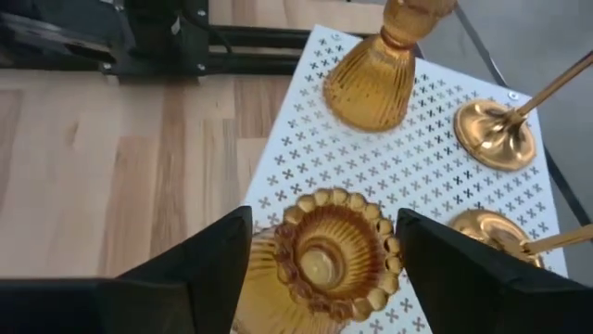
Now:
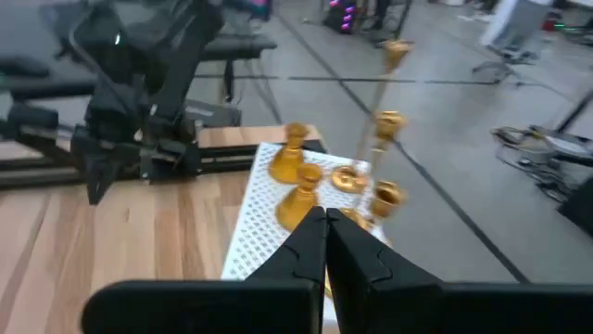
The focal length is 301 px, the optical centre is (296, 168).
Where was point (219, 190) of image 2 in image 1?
[233, 106]
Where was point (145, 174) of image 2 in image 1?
[106, 65]
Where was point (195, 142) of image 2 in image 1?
[203, 14]
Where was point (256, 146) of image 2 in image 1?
[306, 32]
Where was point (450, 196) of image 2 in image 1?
hidden
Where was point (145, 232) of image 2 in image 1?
[99, 169]
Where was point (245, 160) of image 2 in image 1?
[282, 58]
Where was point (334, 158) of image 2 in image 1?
[462, 78]
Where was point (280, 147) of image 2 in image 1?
[355, 41]
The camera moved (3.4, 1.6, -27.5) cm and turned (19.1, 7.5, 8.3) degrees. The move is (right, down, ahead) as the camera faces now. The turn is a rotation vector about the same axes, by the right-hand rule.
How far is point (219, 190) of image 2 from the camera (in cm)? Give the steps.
In image 1: (233, 106)
Lens distortion: small
Without the rotation = (233, 106) rotated by (-19.1, -7.5, -8.3) degrees = (190, 220)
Parallax in y = 220 - 190 = 30 px
Pixels from centre = 220 - 168 = 52 px
Depth = (focal length * move down - pixels from centre * move ahead) / parallax = (301 * 1.6 - 52 * (-27.5)) / 30 = (481.6 - (-1430)) / 30 = 1911.6 / 30 = 63.7 cm
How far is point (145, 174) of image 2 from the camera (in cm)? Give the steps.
In image 1: (106, 65)
Lens distortion: small
Without the rotation = (106, 65) rotated by (-19.1, -7.5, -8.3) degrees = (49, 197)
Parallax in x = 49 - 145 = -96 px
Pixels from centre = 49 - 296 = -247 px
Depth = (focal length * move right - pixels from centre * move ahead) / parallax = (301 * 3.4 - (-247) * (-27.5)) / (-96) = (1023.4 - 6792.5) / (-96) = -5769.1 / (-96) = 60.1 cm
